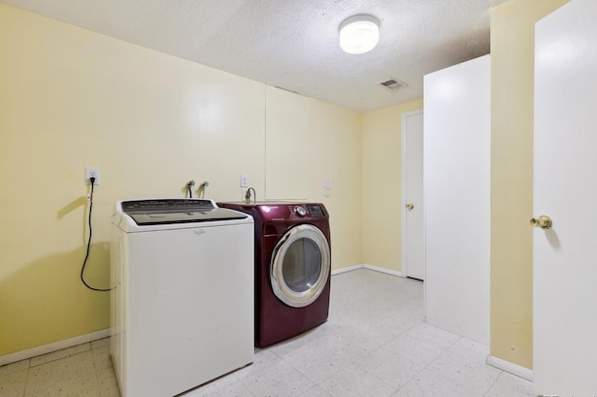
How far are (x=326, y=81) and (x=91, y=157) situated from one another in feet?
6.62

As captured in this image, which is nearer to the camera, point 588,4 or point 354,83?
point 588,4

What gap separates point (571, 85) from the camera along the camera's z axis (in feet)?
3.97

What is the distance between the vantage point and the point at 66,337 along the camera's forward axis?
1780 millimetres

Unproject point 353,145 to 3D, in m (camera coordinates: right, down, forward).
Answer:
(0.71, -0.69, 3.65)

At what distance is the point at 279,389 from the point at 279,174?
1.93 metres

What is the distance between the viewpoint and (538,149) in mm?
1344

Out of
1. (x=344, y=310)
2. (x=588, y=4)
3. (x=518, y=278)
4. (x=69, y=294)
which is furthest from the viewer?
(x=344, y=310)

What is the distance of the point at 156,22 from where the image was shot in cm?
176

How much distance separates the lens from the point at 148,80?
2069 mm

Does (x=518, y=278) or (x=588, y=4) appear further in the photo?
(x=518, y=278)

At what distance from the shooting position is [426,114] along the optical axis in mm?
2117

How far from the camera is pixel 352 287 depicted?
294 cm

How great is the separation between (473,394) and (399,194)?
225 centimetres

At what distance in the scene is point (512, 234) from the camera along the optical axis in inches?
61.2

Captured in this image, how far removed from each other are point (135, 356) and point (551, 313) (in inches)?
73.3

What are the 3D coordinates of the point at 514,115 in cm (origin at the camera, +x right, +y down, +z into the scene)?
(117, -45, 154)

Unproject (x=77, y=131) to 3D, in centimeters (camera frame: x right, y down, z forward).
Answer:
(-143, -43, 181)

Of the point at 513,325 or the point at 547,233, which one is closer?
the point at 547,233

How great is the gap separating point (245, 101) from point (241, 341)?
6.58ft

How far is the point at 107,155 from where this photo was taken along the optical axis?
1.91 metres

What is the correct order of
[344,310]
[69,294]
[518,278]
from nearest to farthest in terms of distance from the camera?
[518,278] → [69,294] → [344,310]

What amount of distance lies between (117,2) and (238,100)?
111 centimetres
